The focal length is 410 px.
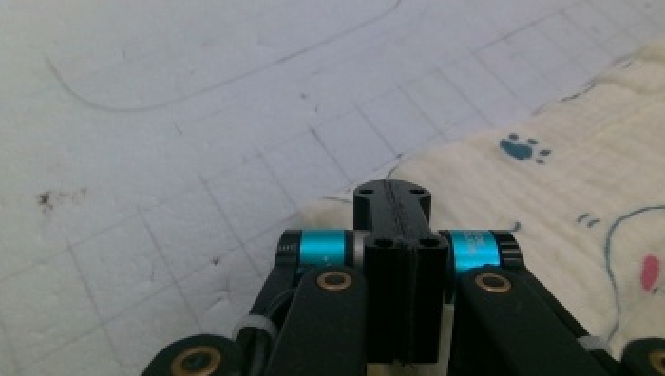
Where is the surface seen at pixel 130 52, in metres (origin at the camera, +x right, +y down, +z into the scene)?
(-0.071, -0.048, 0.149)

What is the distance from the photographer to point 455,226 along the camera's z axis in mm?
113

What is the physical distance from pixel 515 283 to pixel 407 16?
13.7 cm

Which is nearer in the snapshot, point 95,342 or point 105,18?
point 95,342

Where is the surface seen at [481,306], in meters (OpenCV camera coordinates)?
(0.024, 0.019, 0.064)

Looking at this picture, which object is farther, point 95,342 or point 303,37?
point 303,37

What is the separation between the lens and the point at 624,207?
0.126 meters

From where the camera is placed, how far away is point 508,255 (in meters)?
0.082

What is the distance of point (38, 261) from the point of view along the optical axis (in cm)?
11.2

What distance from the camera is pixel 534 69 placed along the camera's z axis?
0.167 metres

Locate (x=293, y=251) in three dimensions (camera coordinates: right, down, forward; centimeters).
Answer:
(-0.8, 1.3, 8.6)

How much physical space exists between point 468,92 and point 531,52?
0.041 metres

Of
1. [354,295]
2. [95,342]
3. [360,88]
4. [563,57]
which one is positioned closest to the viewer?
[354,295]

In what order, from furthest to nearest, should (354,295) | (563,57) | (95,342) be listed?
(563,57) → (95,342) → (354,295)

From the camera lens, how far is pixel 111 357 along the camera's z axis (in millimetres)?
102

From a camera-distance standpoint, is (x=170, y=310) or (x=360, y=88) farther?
(x=360, y=88)

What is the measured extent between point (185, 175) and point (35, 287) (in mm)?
48

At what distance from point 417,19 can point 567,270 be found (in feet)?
0.386

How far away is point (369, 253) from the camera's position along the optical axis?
0.079 m

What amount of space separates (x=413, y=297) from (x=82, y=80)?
0.130 m

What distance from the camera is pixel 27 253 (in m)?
0.112

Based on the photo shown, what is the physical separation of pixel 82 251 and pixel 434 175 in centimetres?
10.1

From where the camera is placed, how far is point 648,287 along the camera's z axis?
11.0cm
